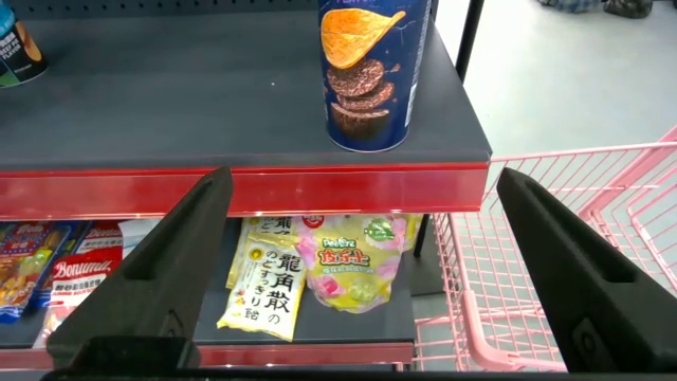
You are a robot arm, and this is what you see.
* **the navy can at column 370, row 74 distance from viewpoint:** 0.220 metres
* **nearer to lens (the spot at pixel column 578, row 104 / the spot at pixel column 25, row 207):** the spot at pixel column 25, row 207
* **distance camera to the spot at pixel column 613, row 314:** 0.072 metres
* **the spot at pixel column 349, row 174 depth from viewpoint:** 0.265 metres
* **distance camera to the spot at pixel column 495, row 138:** 1.762 metres
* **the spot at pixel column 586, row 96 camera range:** 1.945 metres
